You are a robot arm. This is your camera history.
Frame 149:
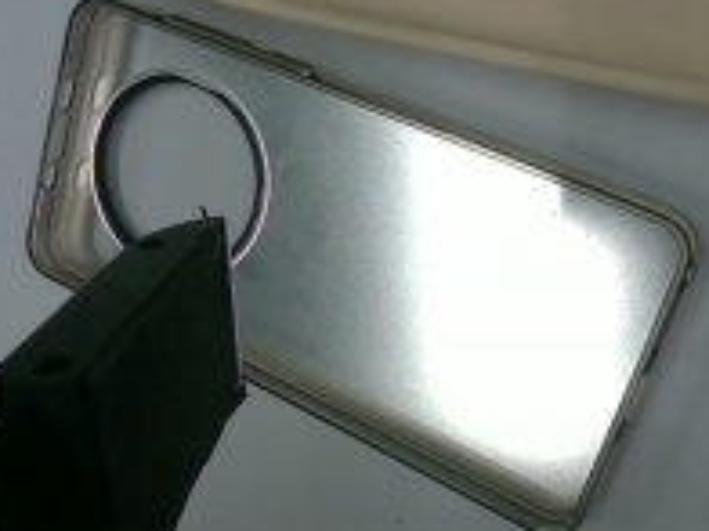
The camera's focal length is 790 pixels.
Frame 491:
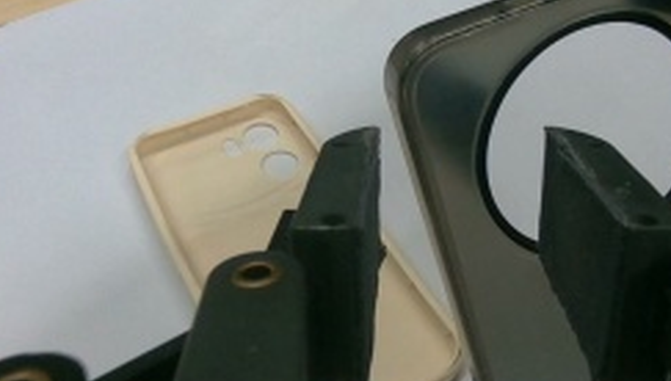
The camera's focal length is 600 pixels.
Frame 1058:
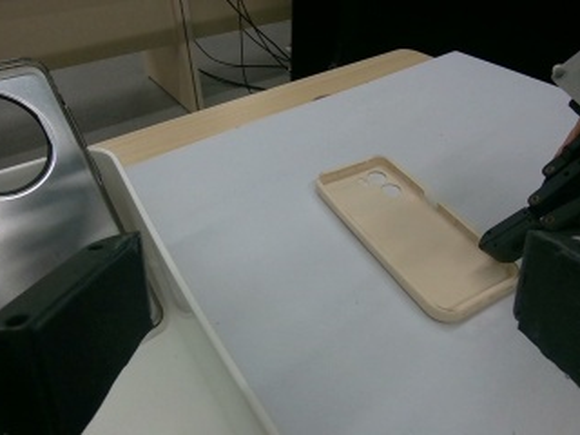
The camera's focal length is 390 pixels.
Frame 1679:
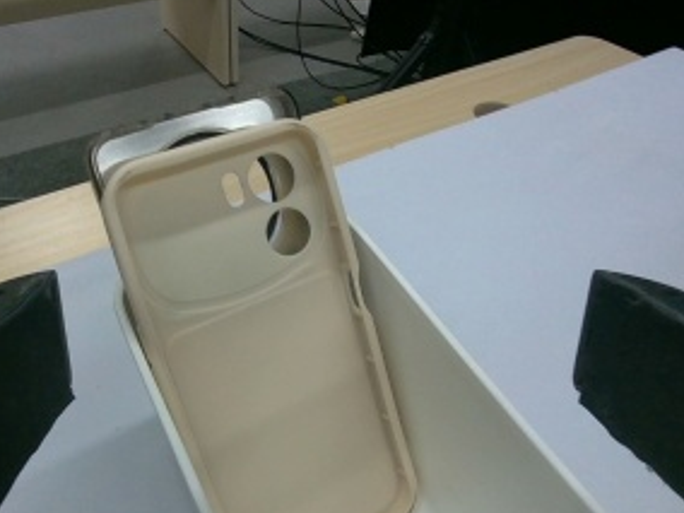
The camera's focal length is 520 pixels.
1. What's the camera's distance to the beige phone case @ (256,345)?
Around 189 mm.
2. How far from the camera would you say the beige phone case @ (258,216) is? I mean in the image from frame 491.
Around 278 mm.
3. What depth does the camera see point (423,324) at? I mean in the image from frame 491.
Around 249 mm.
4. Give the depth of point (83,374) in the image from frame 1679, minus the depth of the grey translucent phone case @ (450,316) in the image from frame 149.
67 mm.
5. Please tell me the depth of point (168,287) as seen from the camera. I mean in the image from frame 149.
Around 83 mm.
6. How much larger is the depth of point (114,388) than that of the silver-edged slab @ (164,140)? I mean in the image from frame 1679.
Around 76 mm.
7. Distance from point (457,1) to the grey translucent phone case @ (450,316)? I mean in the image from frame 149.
Around 72 mm.
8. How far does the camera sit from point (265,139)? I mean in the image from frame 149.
Around 202 mm.
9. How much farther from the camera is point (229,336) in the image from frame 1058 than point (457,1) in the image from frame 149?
74 mm.
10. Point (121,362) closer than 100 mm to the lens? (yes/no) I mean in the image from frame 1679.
No.
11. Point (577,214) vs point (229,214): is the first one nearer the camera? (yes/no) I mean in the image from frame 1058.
Yes.
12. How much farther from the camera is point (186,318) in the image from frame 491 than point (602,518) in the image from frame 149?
72 mm.
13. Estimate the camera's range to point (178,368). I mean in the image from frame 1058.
Around 225 mm.
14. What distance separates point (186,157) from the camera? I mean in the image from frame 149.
Around 215 mm.
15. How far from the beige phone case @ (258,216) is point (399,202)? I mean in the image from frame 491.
Around 66 mm.
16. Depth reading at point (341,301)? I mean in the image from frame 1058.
Around 263 mm.
